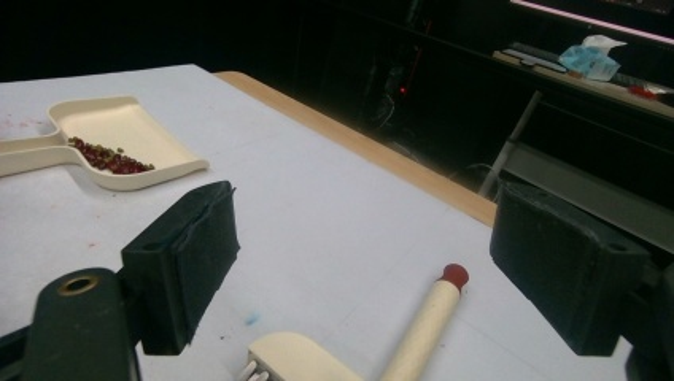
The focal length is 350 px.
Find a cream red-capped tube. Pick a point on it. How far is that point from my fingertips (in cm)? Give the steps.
Where the fingertips would meet: pixel (363, 210), depth ~ 11.2 cm
Cream red-capped tube: pixel (410, 364), depth ~ 21.9 cm
Forward = object depth - fingertip depth = 21.9 - 11.2 = 10.7 cm
Right of the fingertips ~ 3.9 cm
Down from the fingertips ~ 10.5 cm
Distance = sqrt(forward**2 + right**2 + down**2) = sqrt(10.7**2 + 3.9**2 + 10.5**2) = 15.5 cm
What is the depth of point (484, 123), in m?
1.674
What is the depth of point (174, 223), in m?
0.074
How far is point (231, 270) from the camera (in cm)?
27.1
